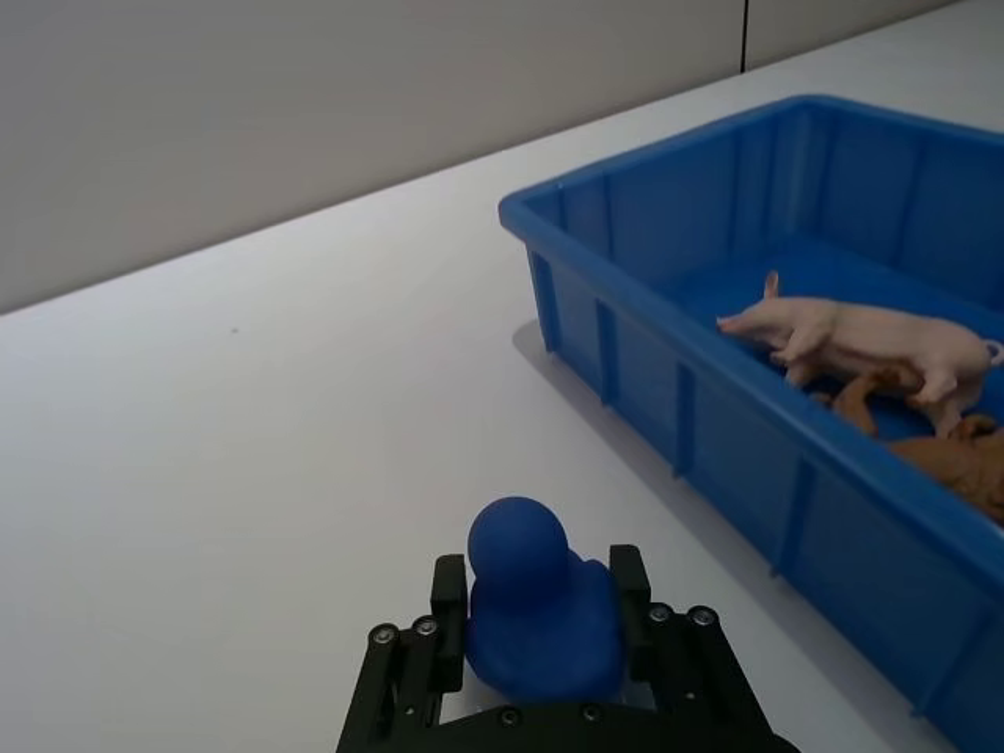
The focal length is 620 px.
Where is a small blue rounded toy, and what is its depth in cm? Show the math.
Location: (534, 603)
Edges: (469, 599), (618, 599)
Apparent size = 618 - 469 = 149 px
Physical size: about 3.9 cm
Distance = focal length * physical size / apparent size = 620 * 3.9 / 149 = 16.2 cm
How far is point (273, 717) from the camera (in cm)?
17.0
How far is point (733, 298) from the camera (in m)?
0.281
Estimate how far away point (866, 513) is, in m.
0.135
